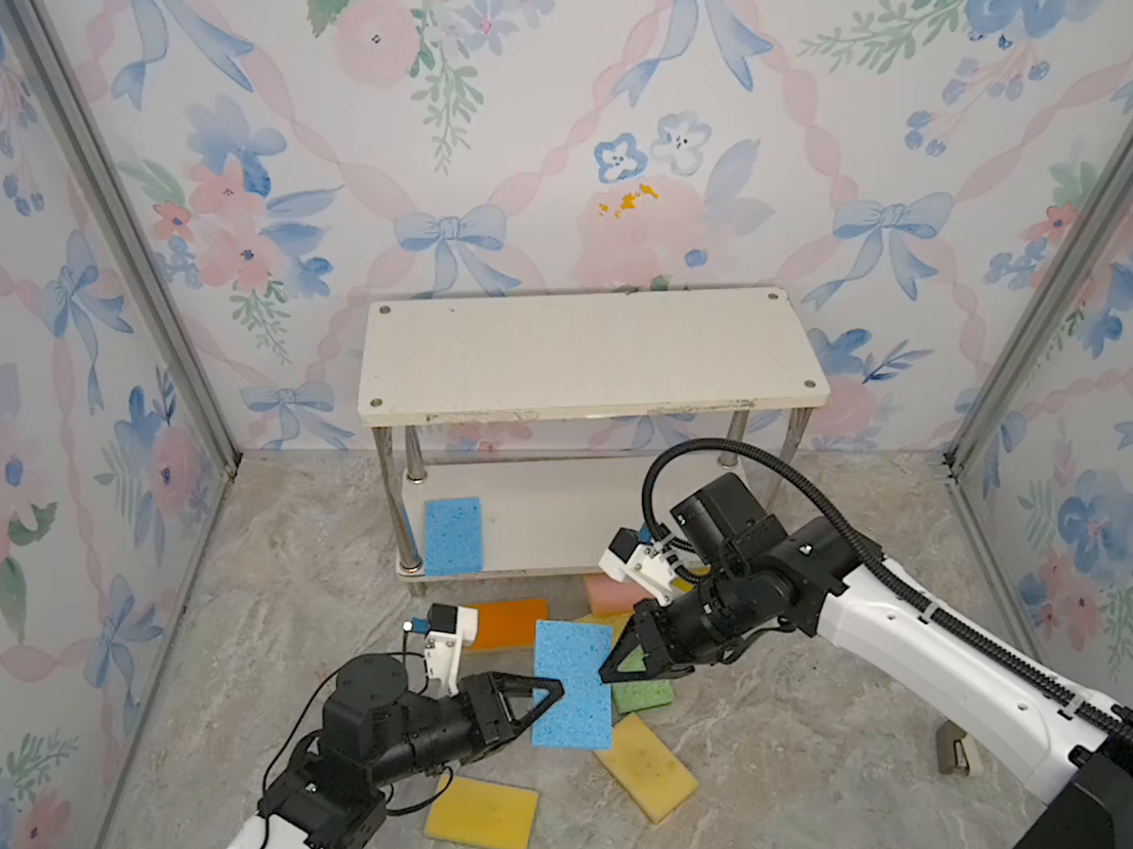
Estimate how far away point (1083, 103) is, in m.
0.851
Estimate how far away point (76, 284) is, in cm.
88.6
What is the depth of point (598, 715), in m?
0.733
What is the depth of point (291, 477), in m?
1.208
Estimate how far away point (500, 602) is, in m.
1.049
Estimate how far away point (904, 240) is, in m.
0.987
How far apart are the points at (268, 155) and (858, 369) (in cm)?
85.6
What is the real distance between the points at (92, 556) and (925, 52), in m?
1.094
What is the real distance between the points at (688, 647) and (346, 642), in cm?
52.9
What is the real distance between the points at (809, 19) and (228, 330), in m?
0.818
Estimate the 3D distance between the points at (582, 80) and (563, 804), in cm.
81.7
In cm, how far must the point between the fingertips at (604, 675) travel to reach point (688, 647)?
10.8
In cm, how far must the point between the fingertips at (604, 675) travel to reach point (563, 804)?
22.1
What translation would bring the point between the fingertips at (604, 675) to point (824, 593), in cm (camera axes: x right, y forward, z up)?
14.3, -20.3, 9.6
